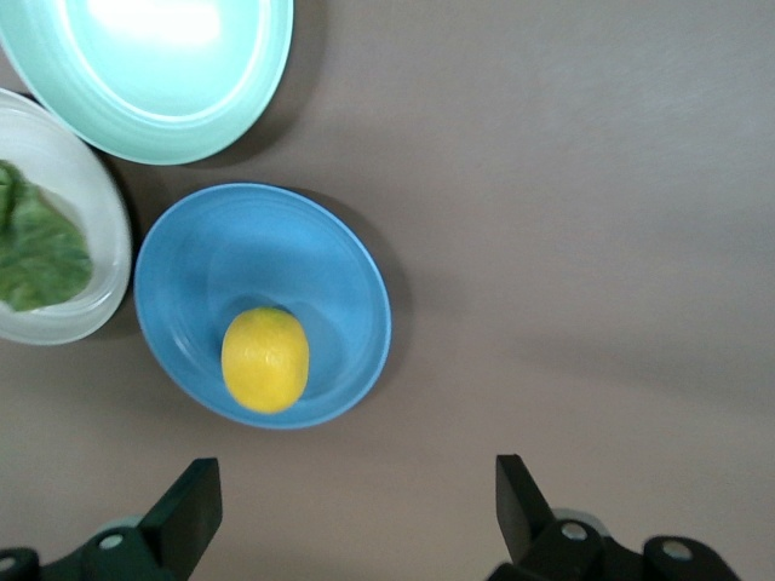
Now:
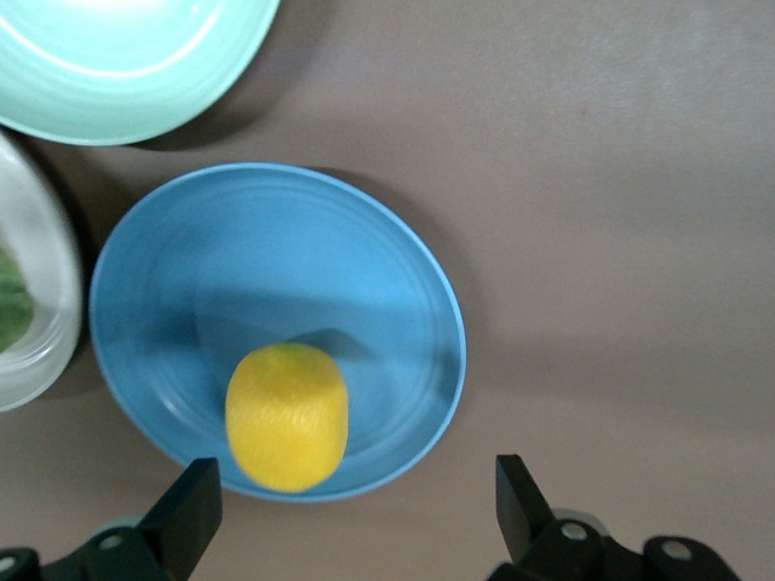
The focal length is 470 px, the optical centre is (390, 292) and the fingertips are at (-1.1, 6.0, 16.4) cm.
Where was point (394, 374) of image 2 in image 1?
[344, 338]
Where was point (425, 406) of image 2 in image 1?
[365, 362]
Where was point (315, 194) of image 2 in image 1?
[295, 207]
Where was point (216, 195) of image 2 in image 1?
[226, 202]
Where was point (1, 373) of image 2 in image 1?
[64, 316]
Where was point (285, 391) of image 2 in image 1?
[262, 338]
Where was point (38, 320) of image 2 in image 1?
[95, 279]
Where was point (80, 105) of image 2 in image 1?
[146, 136]
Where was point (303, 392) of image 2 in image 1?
[274, 340]
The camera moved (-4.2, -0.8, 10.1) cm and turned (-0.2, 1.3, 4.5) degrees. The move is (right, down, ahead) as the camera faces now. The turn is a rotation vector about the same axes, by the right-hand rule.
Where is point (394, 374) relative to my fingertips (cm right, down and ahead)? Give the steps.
Match in image 1: (344, 338)
Lens distortion: small
With the camera's turn undone = (344, 338) rotated by (0.2, -1.3, -4.5) degrees = (337, 340)
Disparity in x = 337 − 394 = -57 px
Pixels from centre = 337 − 390 = -53 px
Depth = (focal length × move right − pixels from centre × move ahead) / disparity = (470 × (-4.2) − (-53) × 10.1) / (-57) = (-1974 − (-535.3)) / (-57) = -1438.7 / (-57) = 25.2 cm
Right of the camera = (x − centre x) × depth / focal length = (394 − 390) × 25.2 / 470 = 0.2 cm
Down from the camera = (y − centre y) × depth / focal length = (374 − 292) × 25.2 / 470 = 4.4 cm
From the fingertips = (right, down, depth) − fingertips = (0.2, 4.4, 25.2) − (-1.1, 6.0, 16.4) = (1.3, -1.6, 8.8) cm
Would closing now pinch that exact spot? no
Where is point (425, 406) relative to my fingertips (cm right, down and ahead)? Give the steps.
Match in image 1: (365, 362)
Lens distortion: small
With the camera's turn undone = (365, 362) rotated by (0.2, -1.3, -4.5) degrees = (360, 363)
Disparity in x = 360 − 425 = -65 px
Pixels from centre = 360 − 390 = -30 px
Depth = (focal length × move right − pixels from centre × move ahead) / disparity = (470 × (-4.2) − (-30) × 10.1) / (-65) = (-1974 − (-303)) / (-65) = -1671 / (-65) = 25.7 cm
Right of the camera = (x − centre x) × depth / focal length = (425 − 390) × 25.7 / 470 = 1.9 cm
Down from the camera = (y − centre y) × depth / focal length = (406 − 292) × 25.7 / 470 = 6.2 cm
From the fingertips = (right, down, depth) − fingertips = (1.9, 6.2, 25.7) − (-1.1, 6.0, 16.4) = (3.0, 0.2, 9.3) cm
Would closing now pinch that exact spot? no
